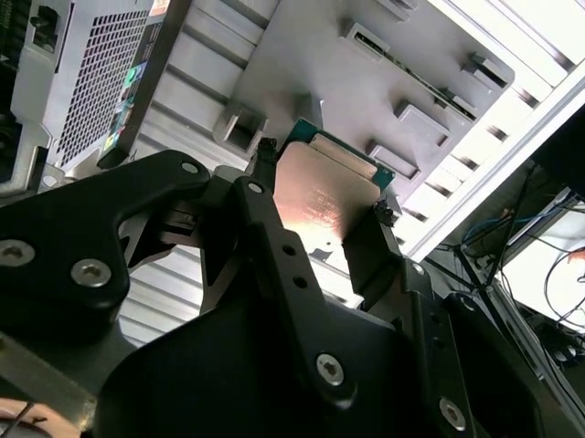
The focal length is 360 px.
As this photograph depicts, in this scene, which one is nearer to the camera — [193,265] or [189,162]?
[189,162]

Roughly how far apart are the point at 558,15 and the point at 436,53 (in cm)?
10.4

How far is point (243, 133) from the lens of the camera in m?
0.35

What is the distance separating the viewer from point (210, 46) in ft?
1.08

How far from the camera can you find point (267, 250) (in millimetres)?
83

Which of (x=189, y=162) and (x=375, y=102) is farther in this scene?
(x=375, y=102)

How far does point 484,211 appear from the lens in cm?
140.9

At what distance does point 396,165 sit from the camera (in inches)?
14.59

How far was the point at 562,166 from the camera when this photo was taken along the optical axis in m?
1.10

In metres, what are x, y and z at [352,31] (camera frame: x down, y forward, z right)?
(-0.151, 0.292, 0.050)

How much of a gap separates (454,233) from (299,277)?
5.028ft

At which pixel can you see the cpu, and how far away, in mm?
(322,208), 147 mm

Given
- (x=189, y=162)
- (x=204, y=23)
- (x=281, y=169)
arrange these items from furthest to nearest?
(x=204, y=23) → (x=281, y=169) → (x=189, y=162)

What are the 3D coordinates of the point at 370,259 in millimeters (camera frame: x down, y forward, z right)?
(16, 135, 30)

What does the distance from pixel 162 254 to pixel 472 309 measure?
9.3 cm

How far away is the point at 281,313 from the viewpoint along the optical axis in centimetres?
6.9

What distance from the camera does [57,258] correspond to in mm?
62

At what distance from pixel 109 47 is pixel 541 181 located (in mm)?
1497
